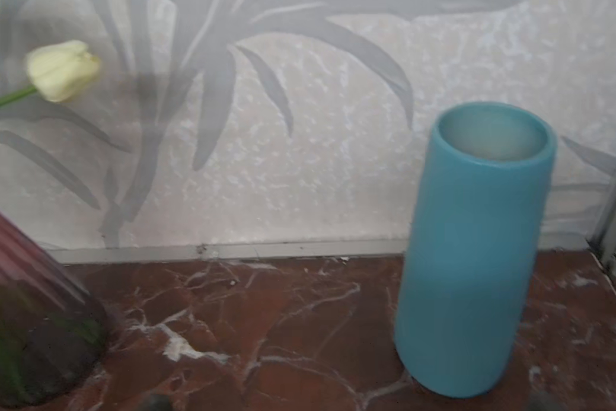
To fit around the teal vase, the fingers should spread 8.2 centimeters.
The longest visible dimension of the teal vase is 22.2 centimeters.
